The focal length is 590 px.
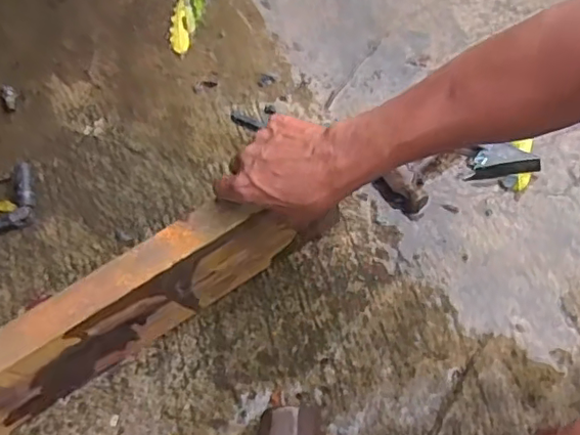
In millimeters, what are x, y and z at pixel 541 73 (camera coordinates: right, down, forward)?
(164, -93, 364)

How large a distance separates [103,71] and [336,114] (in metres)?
0.345

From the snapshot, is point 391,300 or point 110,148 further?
point 110,148

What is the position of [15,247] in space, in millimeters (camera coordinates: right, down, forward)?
(-327, 40, 792)

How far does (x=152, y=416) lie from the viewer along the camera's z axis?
2.151 ft

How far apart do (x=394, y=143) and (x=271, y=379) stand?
1.097 feet

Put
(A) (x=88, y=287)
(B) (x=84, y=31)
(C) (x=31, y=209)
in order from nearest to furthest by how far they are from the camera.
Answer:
(A) (x=88, y=287)
(C) (x=31, y=209)
(B) (x=84, y=31)

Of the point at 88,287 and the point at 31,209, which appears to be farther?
the point at 31,209

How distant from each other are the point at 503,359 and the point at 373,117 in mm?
333

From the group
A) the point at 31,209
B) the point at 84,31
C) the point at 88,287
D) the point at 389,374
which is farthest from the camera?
the point at 84,31

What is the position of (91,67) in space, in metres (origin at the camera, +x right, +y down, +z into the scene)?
(-0.275, -0.214, 0.930)

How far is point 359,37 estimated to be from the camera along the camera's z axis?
0.882 m

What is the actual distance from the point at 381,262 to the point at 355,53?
1.112ft

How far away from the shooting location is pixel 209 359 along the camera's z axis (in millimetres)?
676

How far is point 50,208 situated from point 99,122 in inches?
5.57

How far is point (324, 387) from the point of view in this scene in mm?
636

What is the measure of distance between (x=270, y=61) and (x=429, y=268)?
396 millimetres

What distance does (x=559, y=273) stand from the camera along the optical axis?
651 mm

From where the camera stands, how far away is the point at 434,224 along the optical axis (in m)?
0.711

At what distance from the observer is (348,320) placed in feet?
2.202

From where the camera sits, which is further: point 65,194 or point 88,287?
point 65,194

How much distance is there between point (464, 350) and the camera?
0.625 metres

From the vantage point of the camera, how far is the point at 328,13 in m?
0.926
